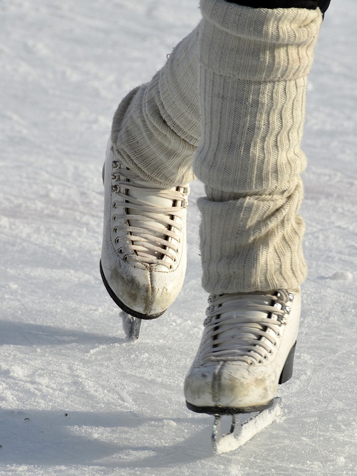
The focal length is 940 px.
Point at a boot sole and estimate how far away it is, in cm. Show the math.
Pixel: (253, 408)
Edges: (197, 413), (292, 368)
Span in pixels = sqrt((292 - 197)**2 + (413 - 368)**2) = 105 px
Physical span ~ 10.5 cm
Depth = focal length * physical span / span in pixels = 940 * 10.5 / 105 = 94.0 cm
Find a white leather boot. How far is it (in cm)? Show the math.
Pixel: (142, 241)
Edges: (110, 142), (150, 318)
Span in pixels = sqrt((150 - 110)**2 + (318 - 142)**2) = 180 px
Physical span ~ 22.5 cm
Depth = focal length * physical span / span in pixels = 940 * 22.5 / 180 = 117.5 cm
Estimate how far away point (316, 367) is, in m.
1.10
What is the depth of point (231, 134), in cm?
95.2
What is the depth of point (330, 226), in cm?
153.8
